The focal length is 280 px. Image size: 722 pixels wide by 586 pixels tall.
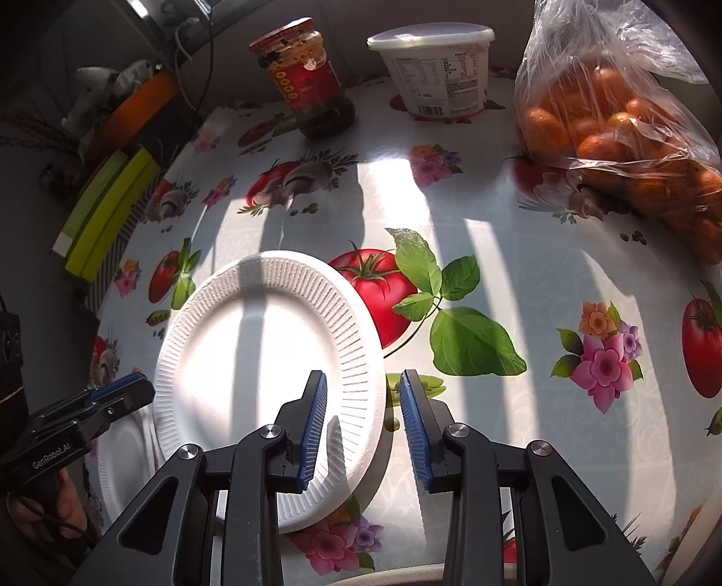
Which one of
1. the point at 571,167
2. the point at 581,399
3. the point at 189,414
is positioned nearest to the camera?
the point at 581,399

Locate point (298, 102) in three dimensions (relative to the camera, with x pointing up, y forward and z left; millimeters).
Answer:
(202, 215, 61)

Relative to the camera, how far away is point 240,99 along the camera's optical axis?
38.6cm

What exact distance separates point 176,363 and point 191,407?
36mm

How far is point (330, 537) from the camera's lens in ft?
0.353

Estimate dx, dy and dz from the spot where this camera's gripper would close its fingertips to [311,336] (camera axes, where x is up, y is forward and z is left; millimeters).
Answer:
(19, 30, 30)

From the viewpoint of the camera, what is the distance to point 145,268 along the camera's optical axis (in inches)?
11.49

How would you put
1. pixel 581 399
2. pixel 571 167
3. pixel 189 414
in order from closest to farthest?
pixel 581 399 < pixel 571 167 < pixel 189 414

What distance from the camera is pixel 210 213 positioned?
0.889 feet

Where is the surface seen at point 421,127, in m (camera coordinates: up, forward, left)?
(0.167, 0.215, -0.057)

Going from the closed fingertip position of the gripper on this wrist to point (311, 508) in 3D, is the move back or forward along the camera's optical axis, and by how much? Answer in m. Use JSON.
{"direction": "back", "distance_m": 0.023}

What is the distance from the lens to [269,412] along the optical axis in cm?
14.9

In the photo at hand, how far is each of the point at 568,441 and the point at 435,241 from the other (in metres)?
0.134

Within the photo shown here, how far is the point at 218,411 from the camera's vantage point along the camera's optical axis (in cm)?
16.0

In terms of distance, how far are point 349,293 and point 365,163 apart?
5.20 inches

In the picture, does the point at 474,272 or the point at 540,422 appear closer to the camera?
the point at 540,422

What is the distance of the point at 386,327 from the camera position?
148 millimetres

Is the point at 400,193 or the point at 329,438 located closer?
the point at 329,438

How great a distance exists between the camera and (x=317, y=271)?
0.158 m

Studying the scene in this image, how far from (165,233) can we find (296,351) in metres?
0.305

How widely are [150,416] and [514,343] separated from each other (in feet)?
0.850

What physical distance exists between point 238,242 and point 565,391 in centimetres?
25.8

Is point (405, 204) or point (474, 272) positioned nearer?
point (474, 272)

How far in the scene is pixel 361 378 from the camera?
0.131 m

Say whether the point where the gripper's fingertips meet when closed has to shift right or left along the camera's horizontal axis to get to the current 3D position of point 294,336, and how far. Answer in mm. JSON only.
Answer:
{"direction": "left", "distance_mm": 41}

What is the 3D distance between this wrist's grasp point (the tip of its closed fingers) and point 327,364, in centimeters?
2.8

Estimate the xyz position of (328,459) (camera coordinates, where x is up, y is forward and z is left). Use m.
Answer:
(-0.076, 0.123, 0.016)
